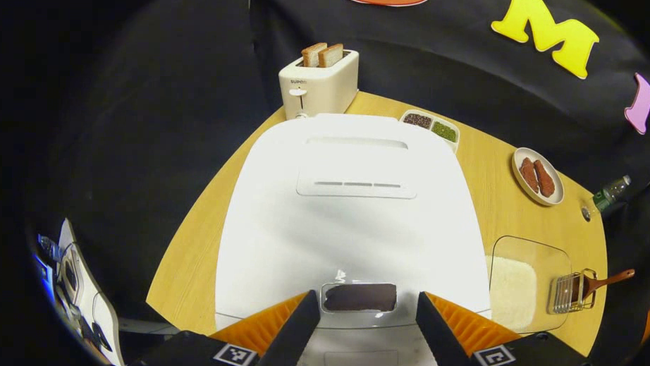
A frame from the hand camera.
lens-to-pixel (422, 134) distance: 0.240 meters
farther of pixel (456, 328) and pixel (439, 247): pixel (439, 247)
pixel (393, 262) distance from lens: 0.153 meters
